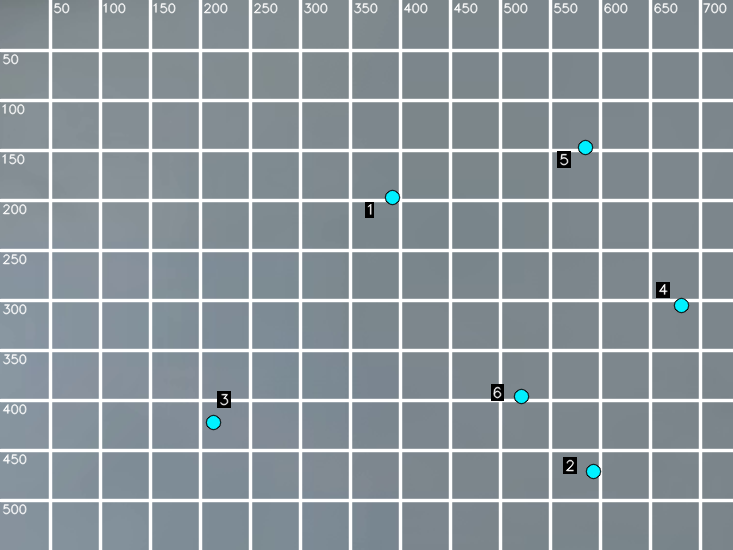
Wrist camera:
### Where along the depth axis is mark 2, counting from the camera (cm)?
37.0 centimetres

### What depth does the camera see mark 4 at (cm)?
37.6 centimetres

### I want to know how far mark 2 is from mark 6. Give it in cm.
3.1 centimetres

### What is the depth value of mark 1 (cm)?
39.7 centimetres

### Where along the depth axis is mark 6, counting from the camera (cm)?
37.7 centimetres

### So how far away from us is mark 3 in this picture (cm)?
39.0 centimetres

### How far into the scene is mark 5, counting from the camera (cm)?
39.1 centimetres

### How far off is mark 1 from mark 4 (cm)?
10.0 centimetres

